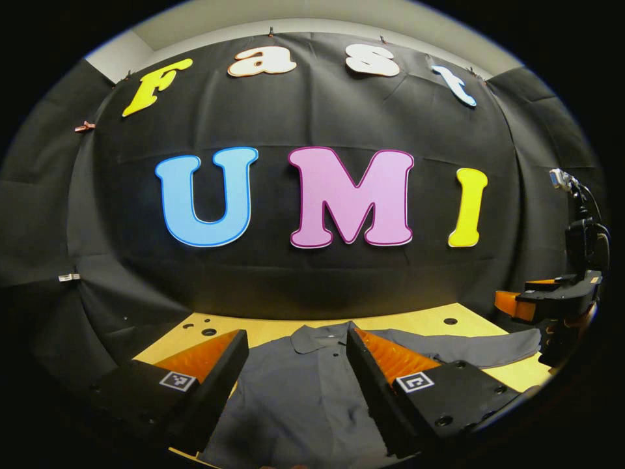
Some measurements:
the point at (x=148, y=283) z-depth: 60.3 centimeters
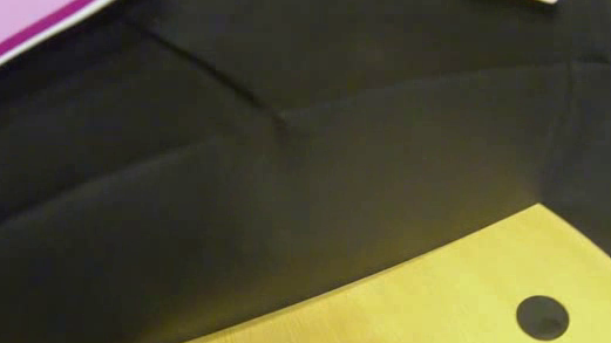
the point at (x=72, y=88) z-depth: 13.6 centimeters
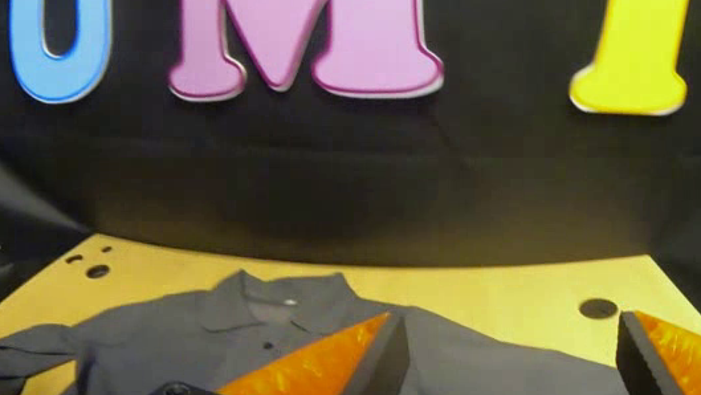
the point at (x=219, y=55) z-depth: 40.9 centimeters
